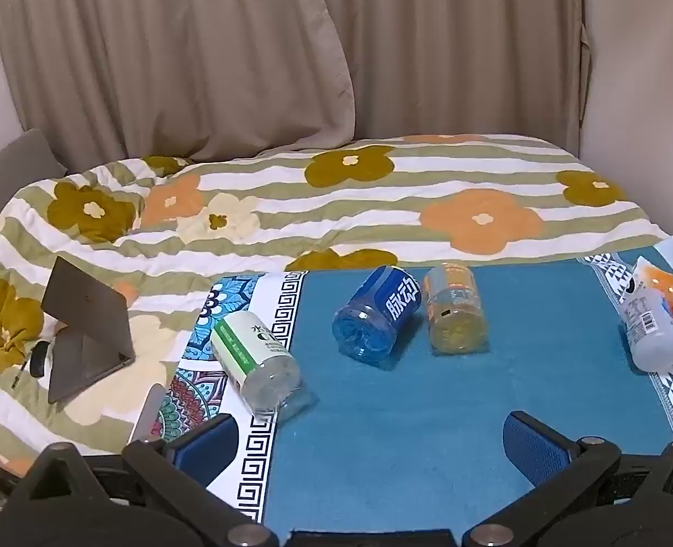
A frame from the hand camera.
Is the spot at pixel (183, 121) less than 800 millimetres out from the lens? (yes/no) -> no
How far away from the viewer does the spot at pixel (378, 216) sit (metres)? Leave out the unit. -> 0.977
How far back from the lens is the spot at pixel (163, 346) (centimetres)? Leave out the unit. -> 74.2
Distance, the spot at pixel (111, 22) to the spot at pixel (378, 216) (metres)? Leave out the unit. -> 1.248
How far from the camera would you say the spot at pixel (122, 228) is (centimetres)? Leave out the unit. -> 116.8
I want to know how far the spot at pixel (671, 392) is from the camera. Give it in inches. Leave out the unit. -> 12.2
